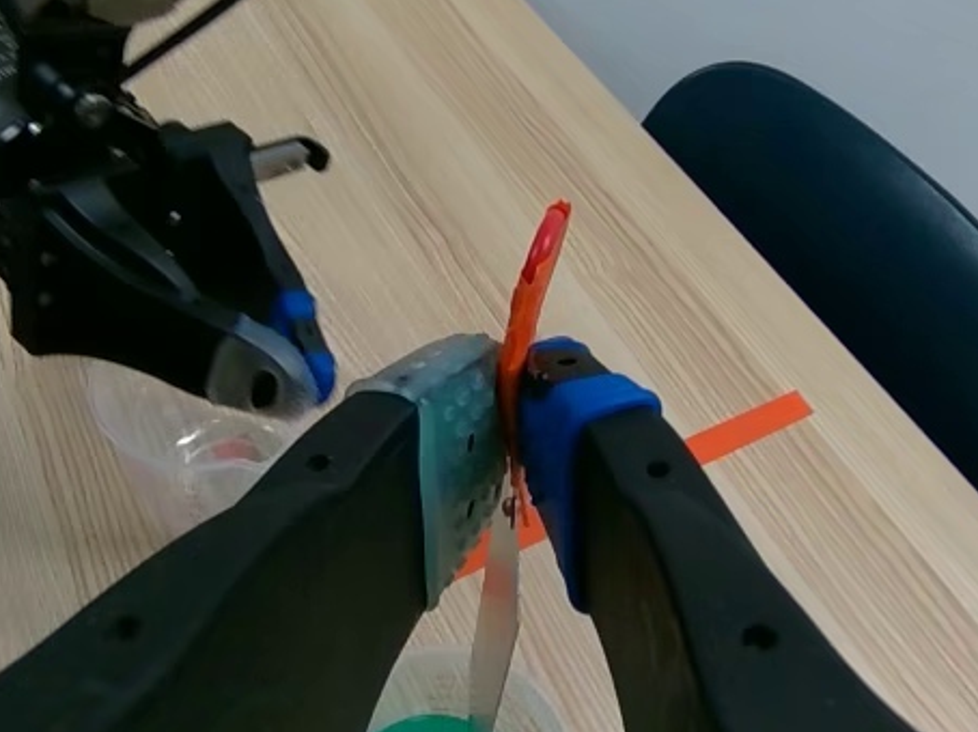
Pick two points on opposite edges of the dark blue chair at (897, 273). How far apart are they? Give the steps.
True size ≈ 12.3 cm
Edges: (834, 331), (966, 211)
Apparent size = √((966 - 834)² + (331 - 211)²) = 178 px
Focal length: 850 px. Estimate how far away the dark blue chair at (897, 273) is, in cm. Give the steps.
Depth = focal length × true size / apparent size = 850 × 12.3 / 178 = 58.7 cm
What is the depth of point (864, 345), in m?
0.605
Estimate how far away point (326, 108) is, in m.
0.618
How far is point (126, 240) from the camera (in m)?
0.232
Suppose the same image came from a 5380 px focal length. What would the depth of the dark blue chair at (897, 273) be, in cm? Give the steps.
Depth = focal length × true size / apparent size = 5380 × 12.3 / 178 = 371.8 cm
